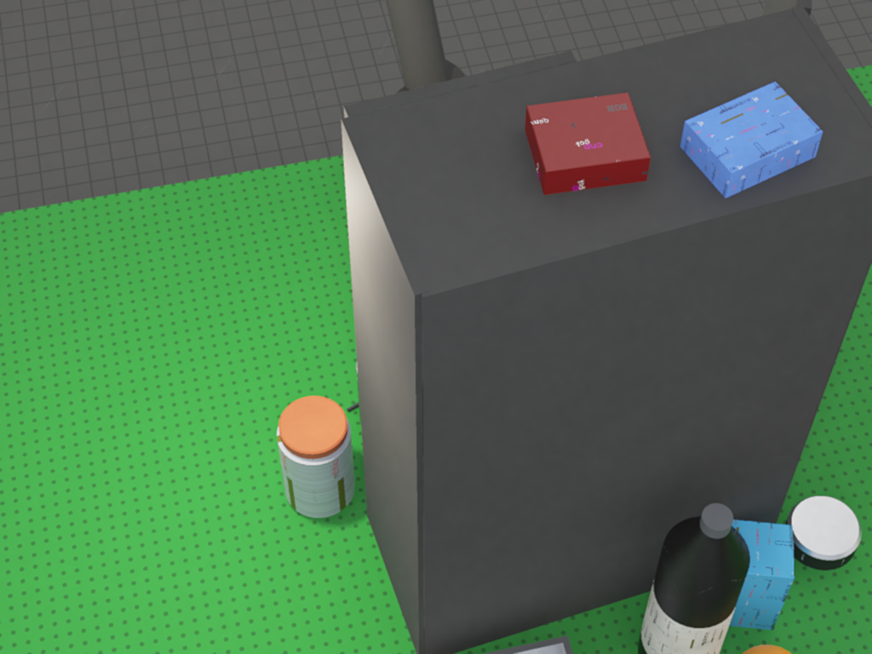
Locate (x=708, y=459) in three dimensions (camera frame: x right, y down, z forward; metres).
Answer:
(0.275, 0.134, 1.607)

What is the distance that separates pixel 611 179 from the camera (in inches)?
50.39

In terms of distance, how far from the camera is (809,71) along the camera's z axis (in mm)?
1363

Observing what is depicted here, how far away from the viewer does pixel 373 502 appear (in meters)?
1.795

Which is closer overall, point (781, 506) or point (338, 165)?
point (781, 506)

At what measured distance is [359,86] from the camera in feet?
11.174

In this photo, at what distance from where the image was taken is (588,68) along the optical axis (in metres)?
1.365

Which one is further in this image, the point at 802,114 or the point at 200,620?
the point at 200,620

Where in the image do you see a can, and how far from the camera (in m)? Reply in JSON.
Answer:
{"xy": [823, 532], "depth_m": 1.833}

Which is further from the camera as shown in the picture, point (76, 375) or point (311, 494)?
point (76, 375)

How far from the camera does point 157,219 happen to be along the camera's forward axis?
84.53 inches

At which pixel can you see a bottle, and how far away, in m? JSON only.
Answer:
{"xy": [696, 585], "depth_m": 1.568}

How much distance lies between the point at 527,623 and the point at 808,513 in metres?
0.356

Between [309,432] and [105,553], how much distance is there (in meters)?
0.294

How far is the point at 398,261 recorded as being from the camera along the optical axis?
1248mm

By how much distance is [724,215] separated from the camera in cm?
127.0

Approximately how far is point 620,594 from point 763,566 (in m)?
0.182

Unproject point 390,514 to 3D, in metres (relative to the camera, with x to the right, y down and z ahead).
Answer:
(-0.048, 0.199, 1.684)

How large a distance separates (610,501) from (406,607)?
0.289 metres
